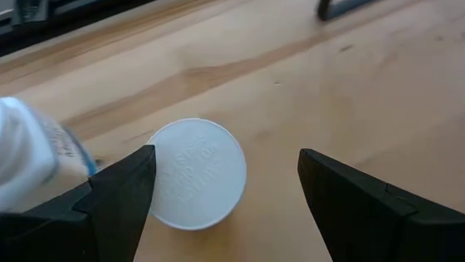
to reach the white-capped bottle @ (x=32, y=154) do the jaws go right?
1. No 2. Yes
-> 1.
